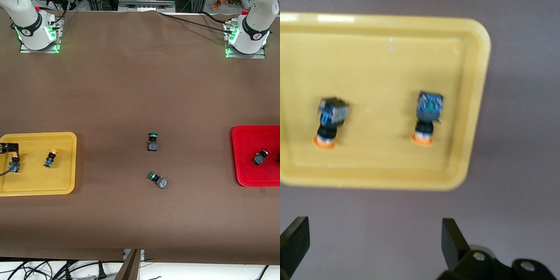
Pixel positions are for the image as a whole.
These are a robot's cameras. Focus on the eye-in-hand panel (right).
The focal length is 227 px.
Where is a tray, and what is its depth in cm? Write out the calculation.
Pixel: (374, 70)
Opposite edges: (360, 188), (366, 15)
Size in pixels = sqrt((366 - 360)^2 + (188 - 15)^2) = 173 px
Actual size ≈ 27.0 cm
Depth = focal length * actual size / size in pixels = 227 * 27.0 / 173 = 35.4 cm
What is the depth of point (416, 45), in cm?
32.5
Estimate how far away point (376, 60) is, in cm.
33.3
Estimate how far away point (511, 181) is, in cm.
41.5
